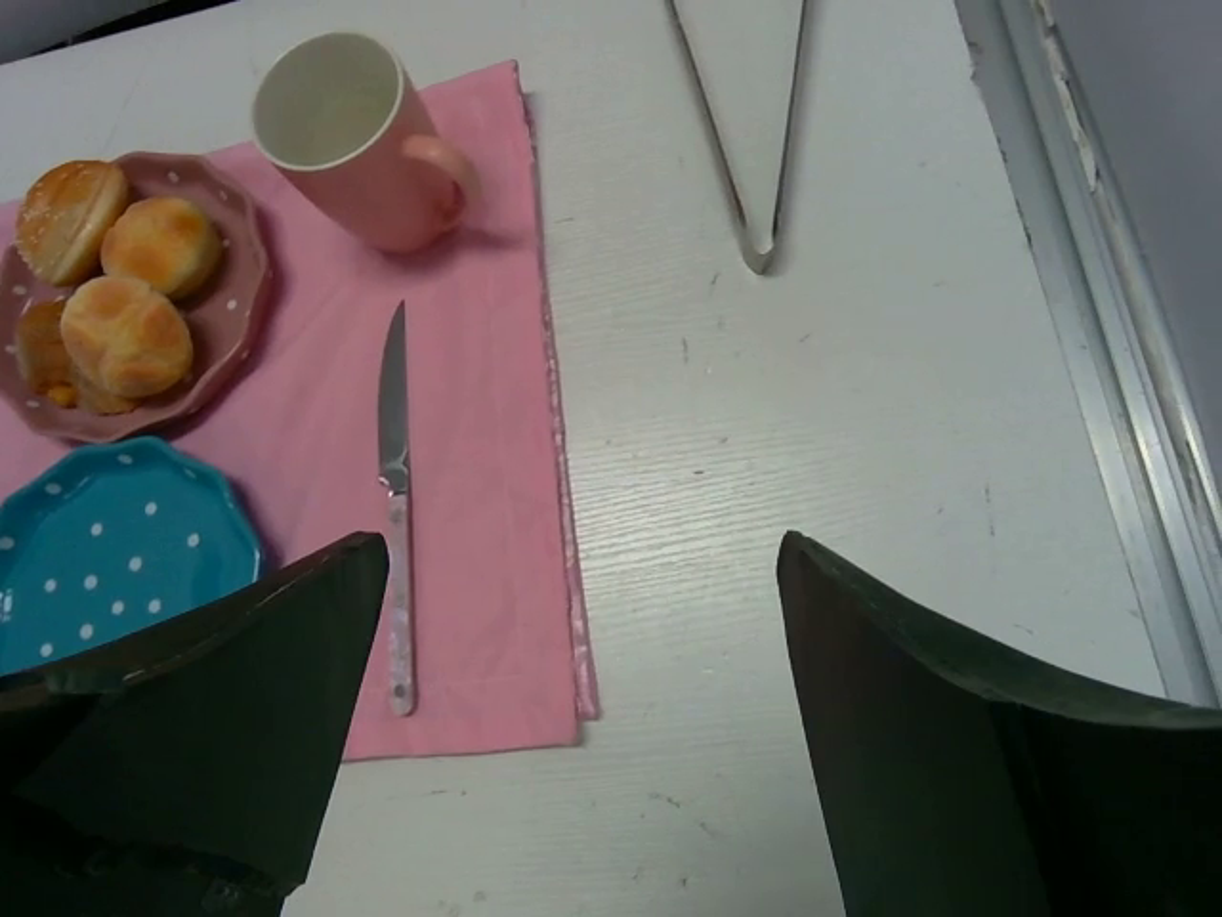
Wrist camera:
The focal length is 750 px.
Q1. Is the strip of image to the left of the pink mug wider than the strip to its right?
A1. No

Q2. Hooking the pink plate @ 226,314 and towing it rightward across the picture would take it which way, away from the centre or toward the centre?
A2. Toward the centre

